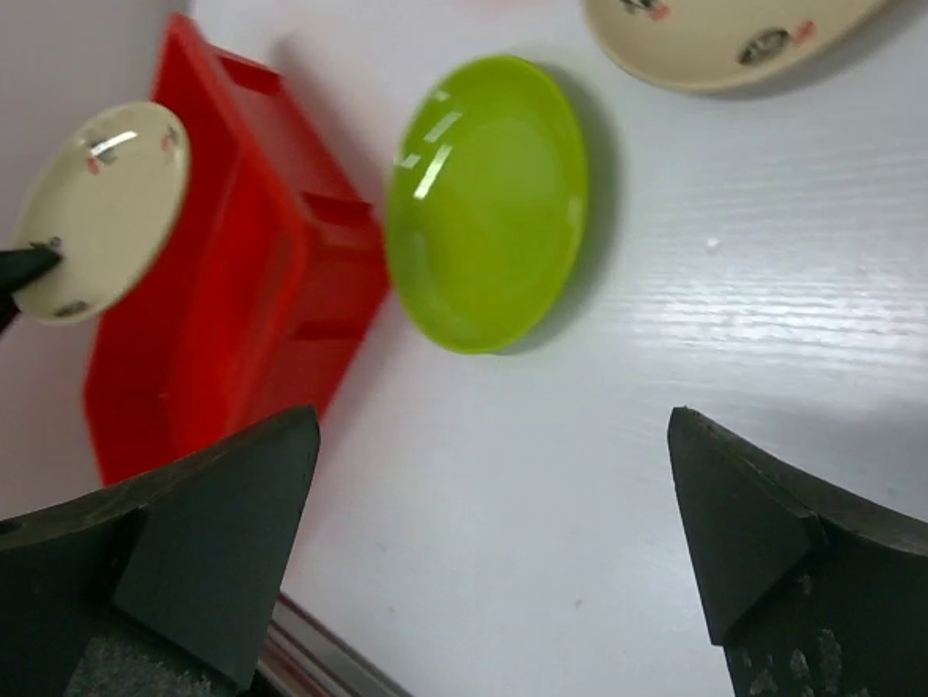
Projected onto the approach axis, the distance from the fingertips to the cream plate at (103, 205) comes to 24.0 centimeters.
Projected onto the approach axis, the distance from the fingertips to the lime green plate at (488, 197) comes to 18.8 centimeters.
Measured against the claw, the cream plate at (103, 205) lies left.
